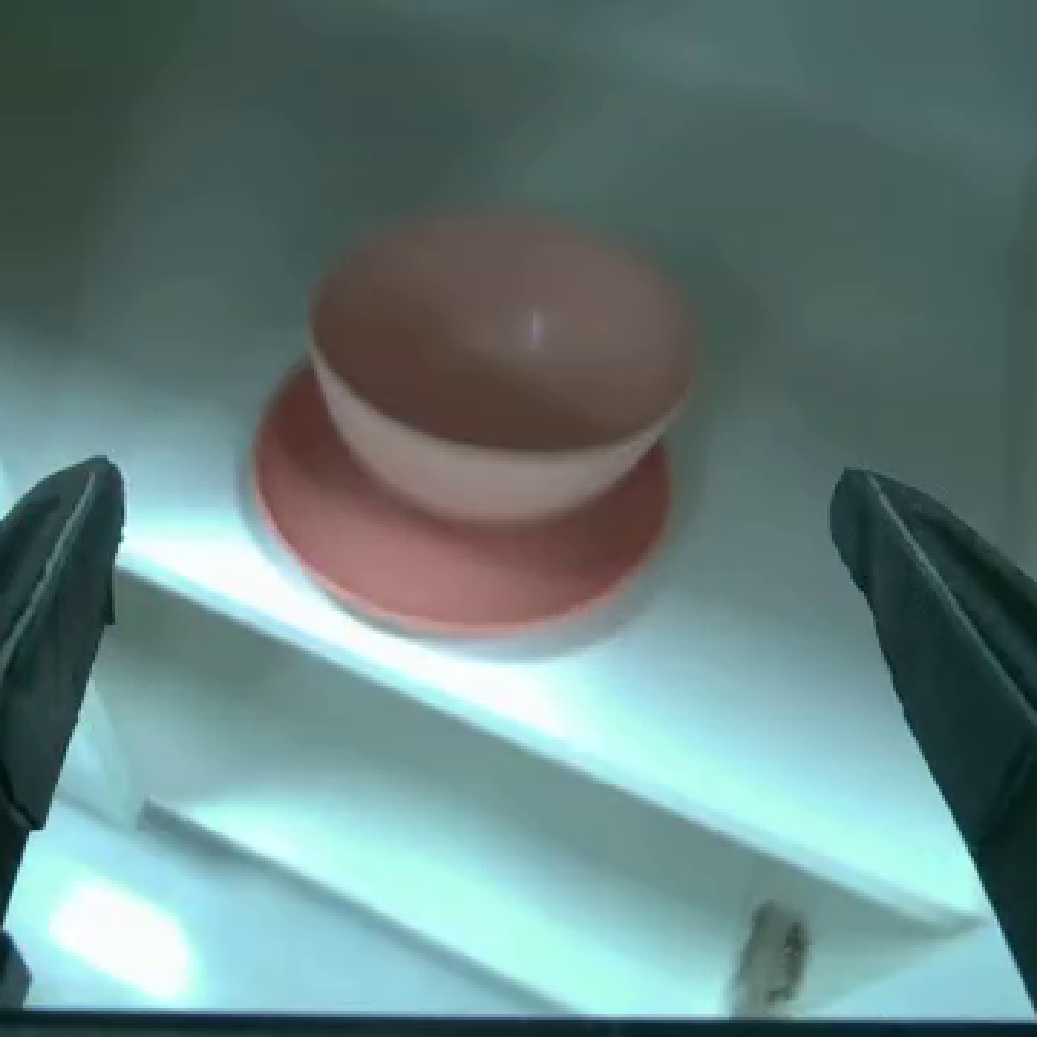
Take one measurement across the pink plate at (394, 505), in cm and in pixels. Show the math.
Physical span ≈ 16.5 cm
Opposite edges: (256, 475), (644, 561)
Span in the image = sqrt((644 - 256)^2 + (561 - 475)^2) = 397 px
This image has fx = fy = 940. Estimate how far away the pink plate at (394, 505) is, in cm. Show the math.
Depth = focal length * physical span / span in the image = 940 * 16.5 / 397 = 39.1 cm
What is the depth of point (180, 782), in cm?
61.5
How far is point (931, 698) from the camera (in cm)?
10.2
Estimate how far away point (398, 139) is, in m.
0.60
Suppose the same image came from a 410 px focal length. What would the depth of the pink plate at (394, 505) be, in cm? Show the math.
Depth = focal length * physical span / span in the image = 410 * 16.5 / 397 = 17.0 cm
